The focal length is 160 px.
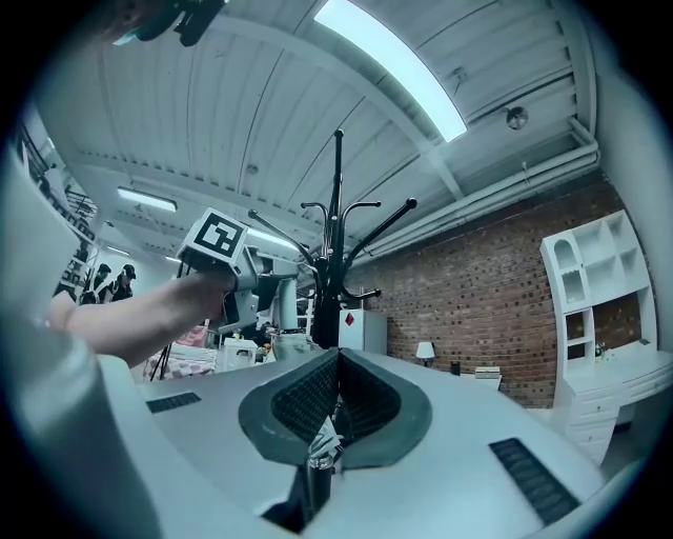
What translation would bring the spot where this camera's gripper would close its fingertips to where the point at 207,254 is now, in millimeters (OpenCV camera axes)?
(-150, -71, 52)

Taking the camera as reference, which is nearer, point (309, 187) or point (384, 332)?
point (309, 187)

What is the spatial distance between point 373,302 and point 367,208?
5.133 feet

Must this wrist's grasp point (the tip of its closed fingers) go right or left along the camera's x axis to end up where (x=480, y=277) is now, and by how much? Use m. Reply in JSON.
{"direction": "right", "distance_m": 1.599}

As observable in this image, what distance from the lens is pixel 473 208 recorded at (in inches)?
55.51

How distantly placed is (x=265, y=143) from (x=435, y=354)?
306.4 cm

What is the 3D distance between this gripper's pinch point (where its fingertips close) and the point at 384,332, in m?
2.423

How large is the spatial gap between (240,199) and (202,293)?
2404mm

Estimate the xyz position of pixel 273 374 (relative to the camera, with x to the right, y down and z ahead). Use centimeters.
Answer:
(-4.1, 6.7, 8.7)

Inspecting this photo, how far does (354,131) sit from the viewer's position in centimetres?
118.1

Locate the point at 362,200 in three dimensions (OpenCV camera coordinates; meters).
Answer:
(0.321, -0.935, 2.059)

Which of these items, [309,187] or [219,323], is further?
[309,187]

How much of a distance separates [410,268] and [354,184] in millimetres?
1434

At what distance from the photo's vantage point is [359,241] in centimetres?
307.6

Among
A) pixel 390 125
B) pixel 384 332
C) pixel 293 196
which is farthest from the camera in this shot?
pixel 384 332

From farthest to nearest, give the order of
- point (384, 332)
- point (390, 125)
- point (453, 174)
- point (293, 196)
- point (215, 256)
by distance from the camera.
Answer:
point (384, 332), point (293, 196), point (453, 174), point (390, 125), point (215, 256)

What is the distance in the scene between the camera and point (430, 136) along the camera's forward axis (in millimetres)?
1108

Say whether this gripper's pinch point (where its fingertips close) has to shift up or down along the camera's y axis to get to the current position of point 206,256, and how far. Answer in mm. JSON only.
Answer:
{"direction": "up", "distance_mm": 69}

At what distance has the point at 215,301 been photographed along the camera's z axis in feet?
0.588

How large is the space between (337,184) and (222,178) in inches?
88.67

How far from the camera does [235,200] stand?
1.914 metres

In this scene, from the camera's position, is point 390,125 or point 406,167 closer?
point 390,125

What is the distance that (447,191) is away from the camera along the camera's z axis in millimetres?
1687

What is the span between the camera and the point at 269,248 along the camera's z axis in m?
3.592

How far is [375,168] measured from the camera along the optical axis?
61.76 inches

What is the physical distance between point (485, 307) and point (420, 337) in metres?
0.892

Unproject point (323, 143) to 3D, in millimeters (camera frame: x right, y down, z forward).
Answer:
(-151, -1231, 1322)
